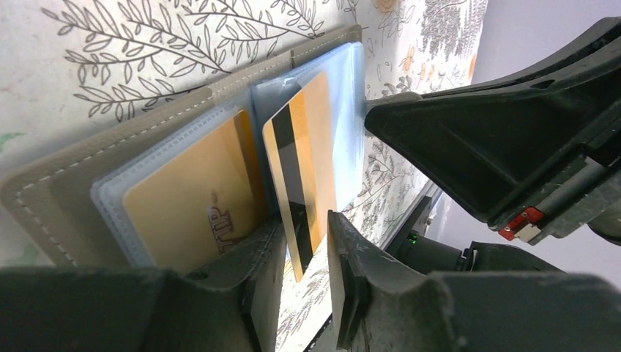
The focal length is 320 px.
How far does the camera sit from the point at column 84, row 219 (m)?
Approximately 0.078m
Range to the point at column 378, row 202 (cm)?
Approximately 28.0cm
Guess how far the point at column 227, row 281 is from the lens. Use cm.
Approximately 6.8cm
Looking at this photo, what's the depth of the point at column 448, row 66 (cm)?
Approximately 36.8cm
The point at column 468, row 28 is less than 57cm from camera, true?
Yes
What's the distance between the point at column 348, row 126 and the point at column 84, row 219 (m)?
Approximately 0.124m
